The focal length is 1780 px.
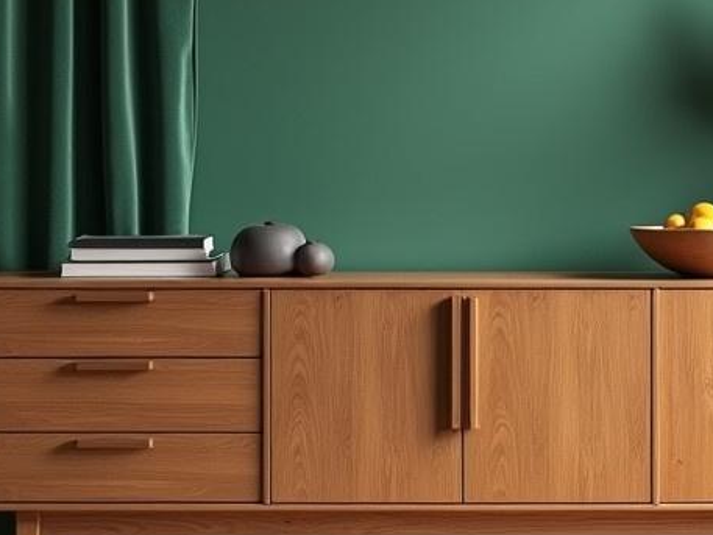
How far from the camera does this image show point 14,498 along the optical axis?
3.62 meters

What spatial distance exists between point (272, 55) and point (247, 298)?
0.67 meters

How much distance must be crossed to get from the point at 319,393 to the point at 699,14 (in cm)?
121

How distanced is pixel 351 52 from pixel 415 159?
281 mm

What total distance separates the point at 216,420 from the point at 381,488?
0.36 m

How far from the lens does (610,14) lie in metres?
3.92

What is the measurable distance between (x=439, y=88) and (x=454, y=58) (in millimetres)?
75

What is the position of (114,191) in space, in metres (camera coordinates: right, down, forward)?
(-0.52, -0.17, 3.89)

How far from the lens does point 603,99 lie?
3.93 metres

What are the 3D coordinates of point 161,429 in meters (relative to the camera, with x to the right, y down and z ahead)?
(-0.39, 0.32, 3.60)

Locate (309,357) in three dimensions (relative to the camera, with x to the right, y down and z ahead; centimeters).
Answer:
(-9, 18, 358)

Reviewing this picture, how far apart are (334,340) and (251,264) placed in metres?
0.24

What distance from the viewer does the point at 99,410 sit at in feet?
11.8

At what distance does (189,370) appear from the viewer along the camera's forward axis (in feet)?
11.8

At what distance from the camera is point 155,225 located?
156 inches

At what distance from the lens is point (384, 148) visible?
13.0ft

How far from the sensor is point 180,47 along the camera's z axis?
3.90 m

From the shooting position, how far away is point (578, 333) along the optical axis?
3531mm
